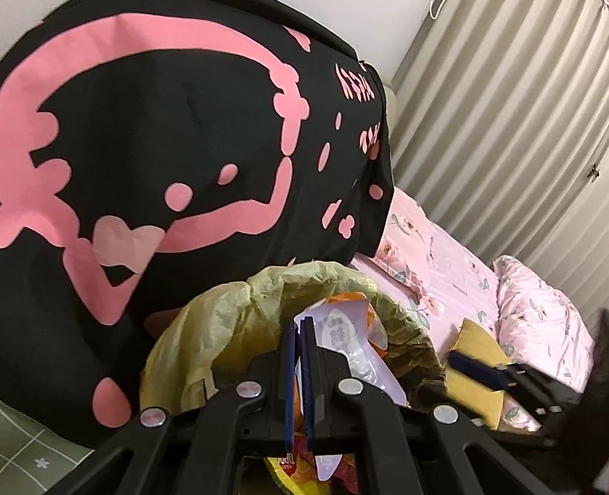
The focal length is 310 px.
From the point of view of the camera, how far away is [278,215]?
0.322 m

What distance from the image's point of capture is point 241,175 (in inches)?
9.38

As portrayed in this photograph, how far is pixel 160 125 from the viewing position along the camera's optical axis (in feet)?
0.569

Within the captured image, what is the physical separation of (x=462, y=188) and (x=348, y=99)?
1.616 meters

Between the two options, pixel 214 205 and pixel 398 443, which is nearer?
pixel 398 443

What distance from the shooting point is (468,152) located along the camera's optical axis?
5.344 feet

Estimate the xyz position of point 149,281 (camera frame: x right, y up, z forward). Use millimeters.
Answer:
(-129, -28, 229)

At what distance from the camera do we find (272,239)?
328mm

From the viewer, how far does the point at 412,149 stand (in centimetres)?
177.4

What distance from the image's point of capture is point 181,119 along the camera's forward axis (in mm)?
184

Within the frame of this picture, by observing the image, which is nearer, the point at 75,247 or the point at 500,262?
the point at 75,247

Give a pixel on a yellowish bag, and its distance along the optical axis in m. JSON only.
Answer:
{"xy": [197, 331], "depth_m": 0.185}

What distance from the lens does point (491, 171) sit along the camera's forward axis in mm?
1619

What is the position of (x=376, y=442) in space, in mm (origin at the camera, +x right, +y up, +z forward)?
(16, -42, 54)

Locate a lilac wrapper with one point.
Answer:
[347, 341]

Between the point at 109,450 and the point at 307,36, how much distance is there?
0.500 meters

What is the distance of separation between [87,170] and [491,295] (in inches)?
62.68

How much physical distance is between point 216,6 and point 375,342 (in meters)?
0.327

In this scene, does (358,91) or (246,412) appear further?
(358,91)
